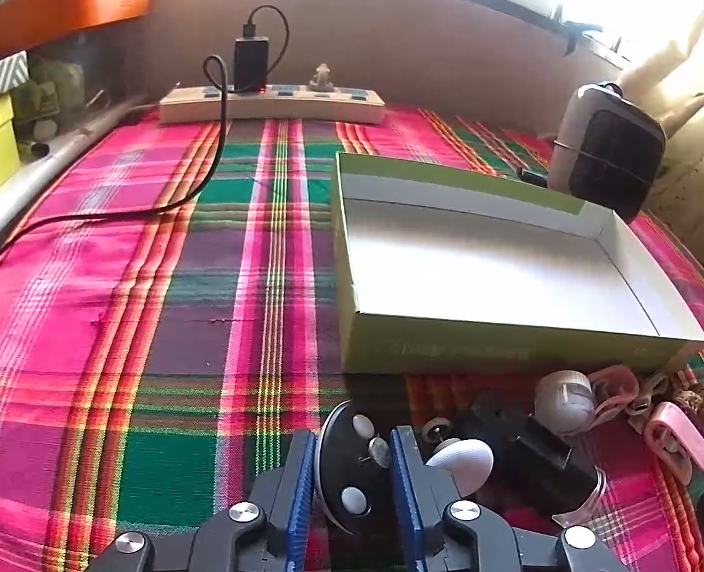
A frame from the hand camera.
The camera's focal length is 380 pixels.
range to the black charger near [250, 63] = 35.8 cm
distance from the black charger near [250, 63] to the spot at [136, 307] = 32.2 cm
depth of the spot at [311, 27] = 47.1 cm
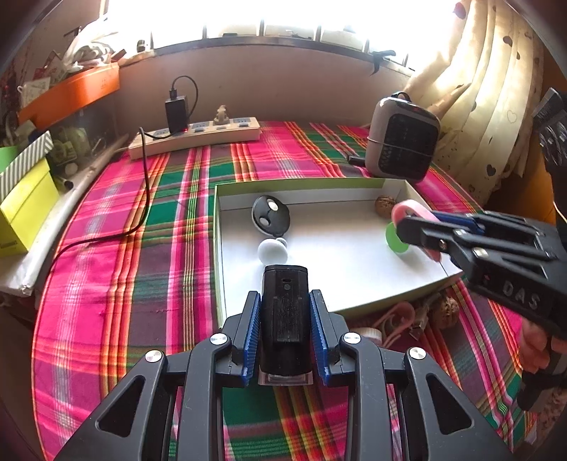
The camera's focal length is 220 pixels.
range to the white box near [354, 262] = 19.7 cm
distance from the spot at [180, 279] to the white box near [354, 262] = 15.8 cm
depth of the black block near [283, 319] = 10.1 cm
